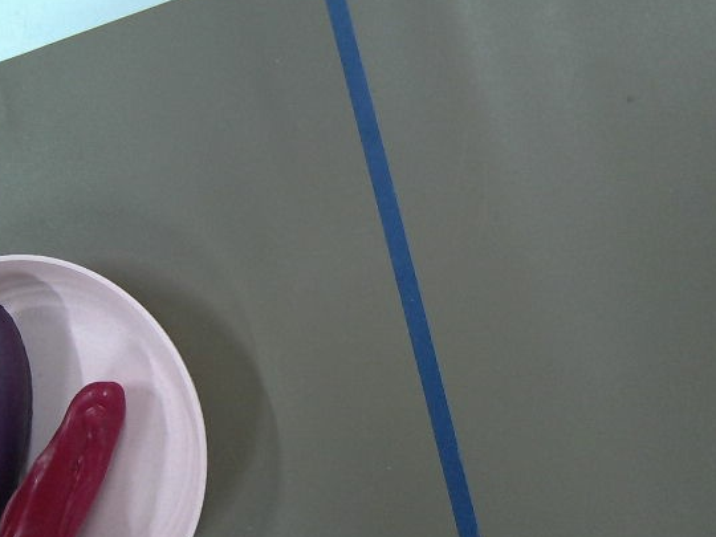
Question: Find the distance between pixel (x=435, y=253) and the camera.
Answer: 305 mm

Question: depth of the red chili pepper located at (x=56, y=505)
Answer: 302 mm

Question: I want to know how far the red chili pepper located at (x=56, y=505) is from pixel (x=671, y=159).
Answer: 341 mm

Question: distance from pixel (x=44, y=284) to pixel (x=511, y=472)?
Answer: 258 mm

